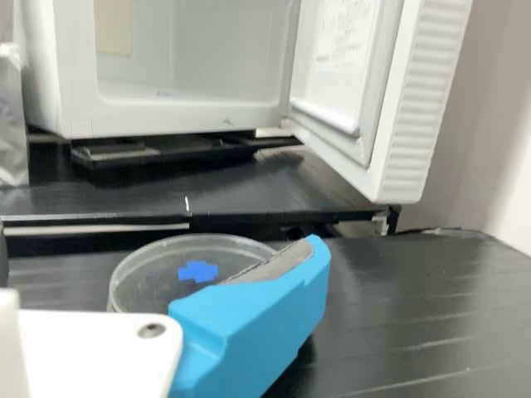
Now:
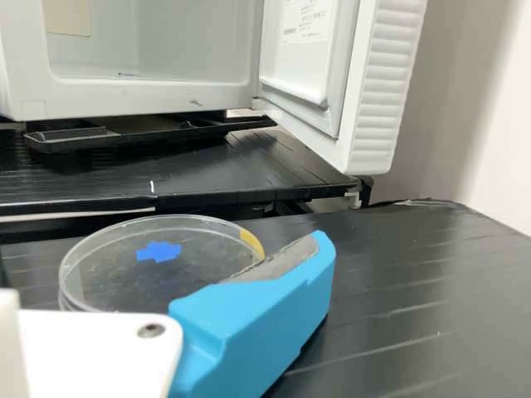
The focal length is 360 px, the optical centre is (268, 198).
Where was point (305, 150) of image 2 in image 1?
[334, 173]
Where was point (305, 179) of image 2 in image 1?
[333, 202]
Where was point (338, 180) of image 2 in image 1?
[367, 205]
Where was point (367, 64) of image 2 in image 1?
[401, 98]
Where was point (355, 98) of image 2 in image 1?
[388, 130]
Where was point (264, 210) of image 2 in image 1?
[290, 229]
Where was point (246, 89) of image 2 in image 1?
[275, 110]
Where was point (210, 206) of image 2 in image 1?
[240, 225]
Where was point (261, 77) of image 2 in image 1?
[292, 99]
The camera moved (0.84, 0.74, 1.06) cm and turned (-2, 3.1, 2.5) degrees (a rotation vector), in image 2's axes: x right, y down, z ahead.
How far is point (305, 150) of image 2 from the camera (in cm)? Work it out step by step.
In image 1: (334, 173)
Lens distortion: small
With the camera's turn undone = (334, 173) rotated by (2, -3.1, -2.5) degrees = (313, 158)
Parallax in x = 313 - 305 = 8 px, too small to triangulate
Estimated depth: about 45.2 cm
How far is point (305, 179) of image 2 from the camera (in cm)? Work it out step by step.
In image 1: (333, 202)
Lens distortion: small
With the camera's turn undone = (333, 202) rotated by (2, -3.1, -2.5) degrees = (313, 187)
Parallax in x = 313 - 305 = 8 px, too small to triangulate
Estimated depth: about 34.7 cm
